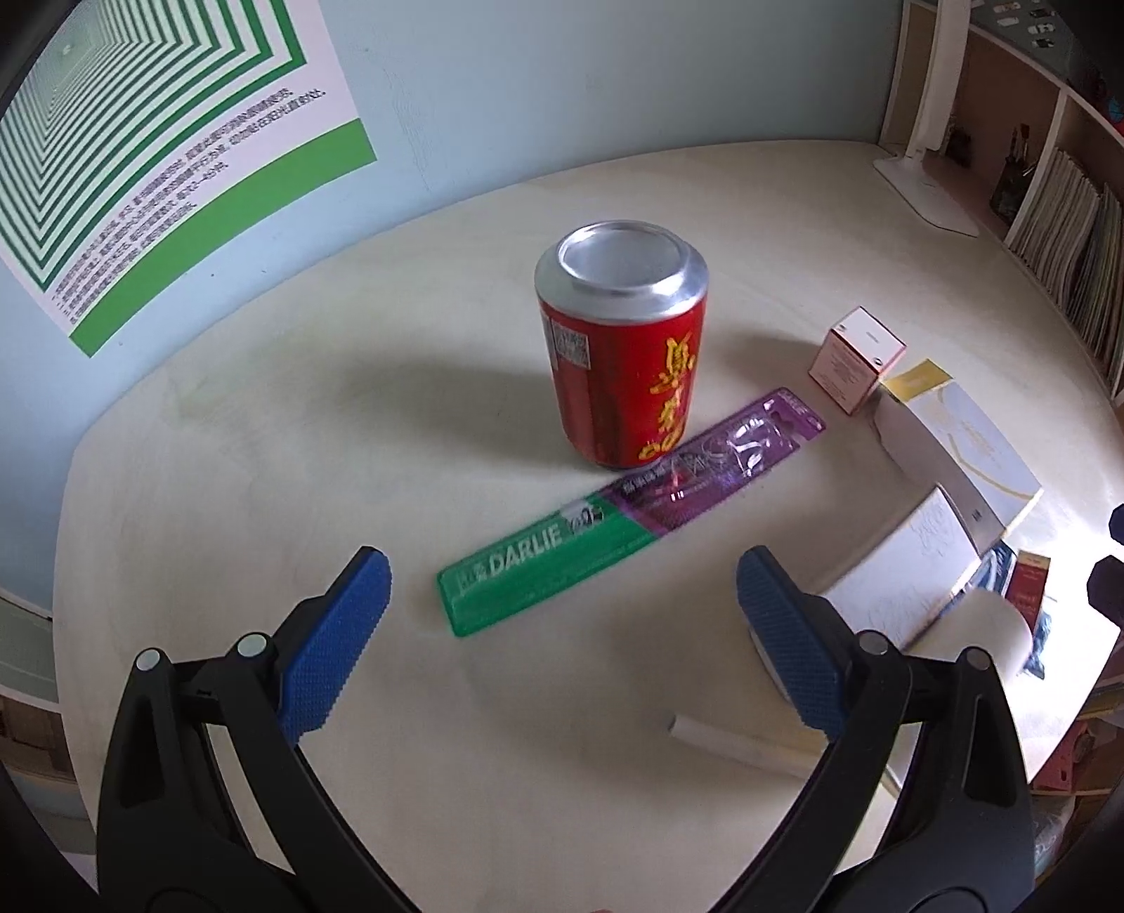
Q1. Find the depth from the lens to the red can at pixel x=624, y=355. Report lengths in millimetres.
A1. about 155 millimetres

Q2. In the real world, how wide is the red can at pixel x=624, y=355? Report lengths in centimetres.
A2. about 6.3 centimetres

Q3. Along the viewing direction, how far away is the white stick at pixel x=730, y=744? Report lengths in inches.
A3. about 5.9 inches

